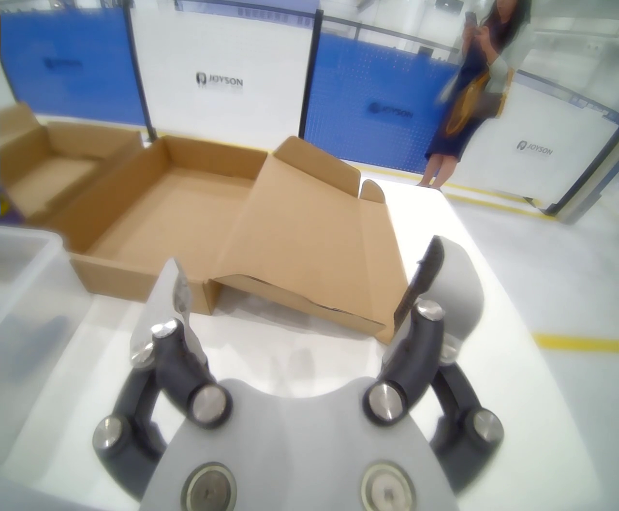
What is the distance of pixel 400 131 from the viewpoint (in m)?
2.13

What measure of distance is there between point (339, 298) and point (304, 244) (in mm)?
89

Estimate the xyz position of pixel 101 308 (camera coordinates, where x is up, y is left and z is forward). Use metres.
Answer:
(-0.072, 0.239, 0.267)

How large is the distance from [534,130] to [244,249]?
10.384ft

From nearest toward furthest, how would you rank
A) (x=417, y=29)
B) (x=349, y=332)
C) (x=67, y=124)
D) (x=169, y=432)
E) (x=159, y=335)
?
(x=159, y=335) < (x=169, y=432) < (x=349, y=332) < (x=67, y=124) < (x=417, y=29)

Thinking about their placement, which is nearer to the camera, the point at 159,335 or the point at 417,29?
the point at 159,335

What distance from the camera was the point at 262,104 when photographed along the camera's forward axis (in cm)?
204.7

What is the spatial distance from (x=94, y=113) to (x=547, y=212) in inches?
207.76

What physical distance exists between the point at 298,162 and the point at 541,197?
3619 mm

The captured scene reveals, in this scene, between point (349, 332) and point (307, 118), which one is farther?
point (307, 118)

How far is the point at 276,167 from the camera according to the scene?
0.43 m

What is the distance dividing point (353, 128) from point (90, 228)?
2.26 metres

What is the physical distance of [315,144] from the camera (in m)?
2.27

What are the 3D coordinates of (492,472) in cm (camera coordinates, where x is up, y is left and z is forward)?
(-22.6, -19.2, 20.5)

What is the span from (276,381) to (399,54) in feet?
7.71

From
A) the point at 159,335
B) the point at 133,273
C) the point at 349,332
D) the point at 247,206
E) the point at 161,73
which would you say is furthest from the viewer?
the point at 161,73

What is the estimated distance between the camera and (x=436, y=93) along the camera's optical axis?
6.158ft

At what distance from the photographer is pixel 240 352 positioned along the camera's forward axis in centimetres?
25.7

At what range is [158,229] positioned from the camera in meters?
0.36

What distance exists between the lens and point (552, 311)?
1579 mm

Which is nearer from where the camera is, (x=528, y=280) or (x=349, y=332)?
(x=349, y=332)

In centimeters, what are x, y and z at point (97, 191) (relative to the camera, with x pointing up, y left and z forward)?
(8.1, 29.5, 32.2)

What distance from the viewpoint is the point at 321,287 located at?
0.29m
